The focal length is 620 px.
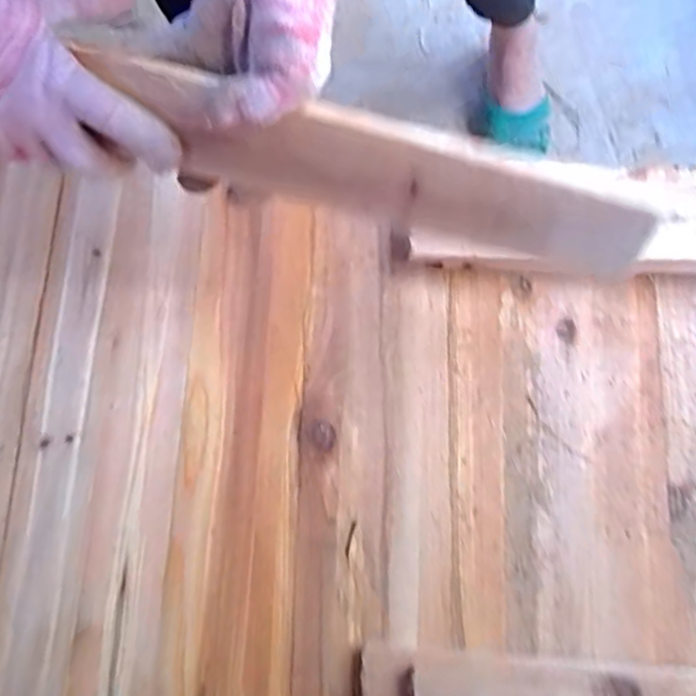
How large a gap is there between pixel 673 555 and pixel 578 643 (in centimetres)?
9.7

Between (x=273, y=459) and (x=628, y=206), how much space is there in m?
0.299

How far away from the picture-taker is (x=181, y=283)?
504 millimetres

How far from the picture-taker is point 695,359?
487 mm

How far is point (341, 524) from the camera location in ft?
1.516

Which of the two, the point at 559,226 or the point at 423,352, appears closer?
the point at 559,226

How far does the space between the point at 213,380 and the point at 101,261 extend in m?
0.137

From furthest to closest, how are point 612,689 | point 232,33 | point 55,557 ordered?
point 55,557, point 612,689, point 232,33

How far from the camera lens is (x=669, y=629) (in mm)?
442

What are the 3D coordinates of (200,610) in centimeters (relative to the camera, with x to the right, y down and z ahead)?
(-10.7, 19.0, 44.7)

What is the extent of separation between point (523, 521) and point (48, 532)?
355mm

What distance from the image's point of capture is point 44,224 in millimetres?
510

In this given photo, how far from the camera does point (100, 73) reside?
36.4cm

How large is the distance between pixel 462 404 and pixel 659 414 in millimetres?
152

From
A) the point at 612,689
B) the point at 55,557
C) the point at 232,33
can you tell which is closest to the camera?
the point at 232,33

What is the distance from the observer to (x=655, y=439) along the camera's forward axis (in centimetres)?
47.2

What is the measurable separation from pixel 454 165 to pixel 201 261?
236mm

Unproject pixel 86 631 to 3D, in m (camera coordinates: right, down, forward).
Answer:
(-0.190, 0.206, 0.447)

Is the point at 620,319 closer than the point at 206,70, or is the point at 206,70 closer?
the point at 206,70

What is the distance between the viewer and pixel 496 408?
0.480 metres

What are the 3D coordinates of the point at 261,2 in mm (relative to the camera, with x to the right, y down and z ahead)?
(-47, -188, 336)

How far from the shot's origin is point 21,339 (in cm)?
49.9

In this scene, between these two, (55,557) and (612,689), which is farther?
(55,557)
